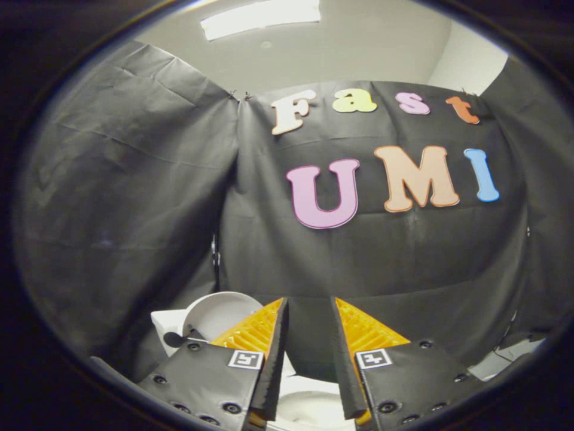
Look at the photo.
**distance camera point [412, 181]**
About 64.9 centimeters.

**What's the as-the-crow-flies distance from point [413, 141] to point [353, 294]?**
Straight line: 79.6 centimeters.

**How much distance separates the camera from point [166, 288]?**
I'd say 60.2 centimeters.

